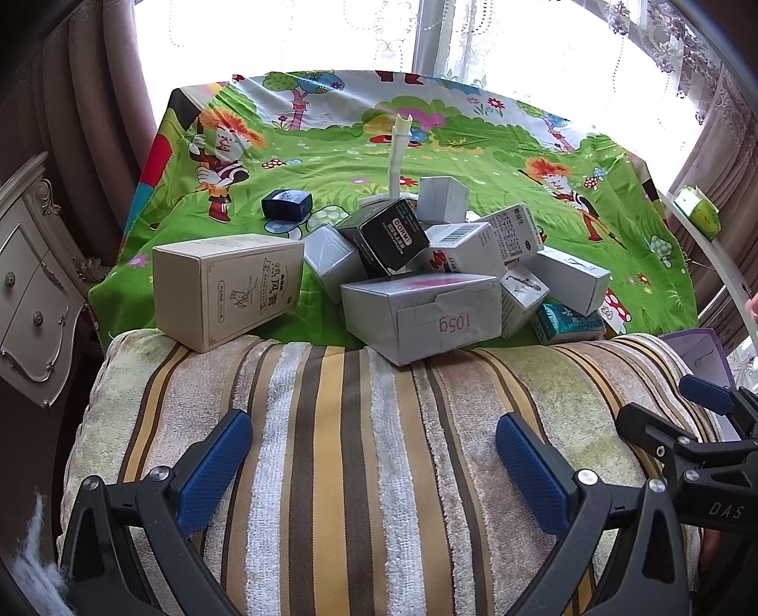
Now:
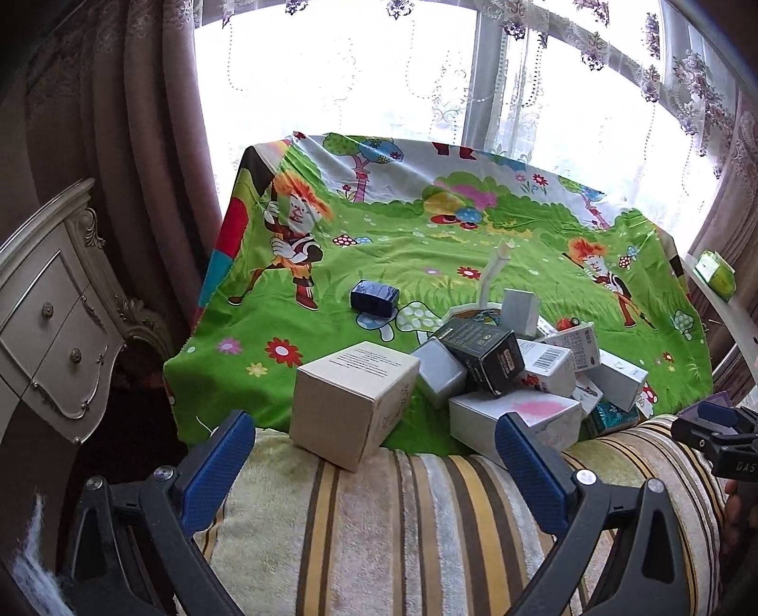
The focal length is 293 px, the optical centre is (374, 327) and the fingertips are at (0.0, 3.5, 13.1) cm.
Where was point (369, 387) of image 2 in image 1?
[206, 250]
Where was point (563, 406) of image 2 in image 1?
[470, 280]
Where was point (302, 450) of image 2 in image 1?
[166, 337]
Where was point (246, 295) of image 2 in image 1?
[164, 218]
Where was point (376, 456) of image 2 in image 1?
[236, 340]
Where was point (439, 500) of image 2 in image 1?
[277, 383]
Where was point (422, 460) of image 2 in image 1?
[284, 346]
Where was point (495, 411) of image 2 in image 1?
[387, 288]
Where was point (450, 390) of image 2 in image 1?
[340, 275]
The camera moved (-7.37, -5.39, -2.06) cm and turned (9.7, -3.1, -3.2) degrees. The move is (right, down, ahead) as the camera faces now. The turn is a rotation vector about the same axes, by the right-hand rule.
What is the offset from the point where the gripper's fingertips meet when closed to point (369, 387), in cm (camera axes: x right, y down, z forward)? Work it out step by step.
In image 1: (206, 250)
Lens distortion: too large to triangulate
Estimated depth ≈ 15.8 cm
Right of the camera = (x - centre x) * depth / focal length = (369 - 374) * 15.8 / 293 = -0.3 cm
Down from the camera = (y - centre y) * depth / focal length = (387 - 327) * 15.8 / 293 = 3.2 cm
From the fingertips = (right, down, depth) - fingertips = (-0.3, 3.2, 15.8) - (0.0, 3.5, 13.1) = (-0.3, -0.3, 2.7) cm
If I closed now, would that point be between the fingertips? no
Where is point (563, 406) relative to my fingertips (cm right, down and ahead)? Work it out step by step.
In image 1: (470, 280)
Lens distortion: too large to triangulate
Estimated depth ≈ 16.6 cm
Right of the camera ≈ 13.1 cm
Down from the camera ≈ 5.5 cm
From the fingertips = (right, down, depth) - fingertips = (13.1, 5.5, 16.6) - (0.0, 3.5, 13.1) = (13.1, 2.0, 3.5) cm
If I closed now, would that point be between the fingertips? no
